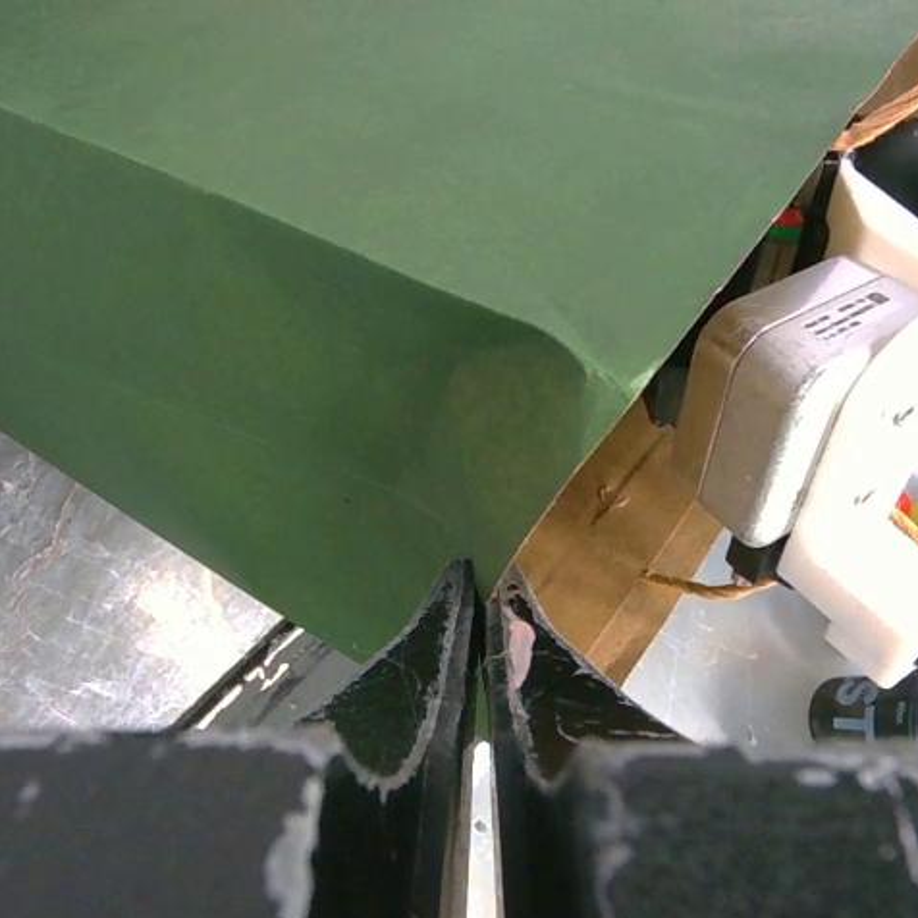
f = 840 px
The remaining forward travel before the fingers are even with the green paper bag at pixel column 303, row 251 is 0.9 in.
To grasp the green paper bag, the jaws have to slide left.
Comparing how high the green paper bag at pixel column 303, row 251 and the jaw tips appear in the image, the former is higher.
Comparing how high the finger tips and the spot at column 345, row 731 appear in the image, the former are higher.
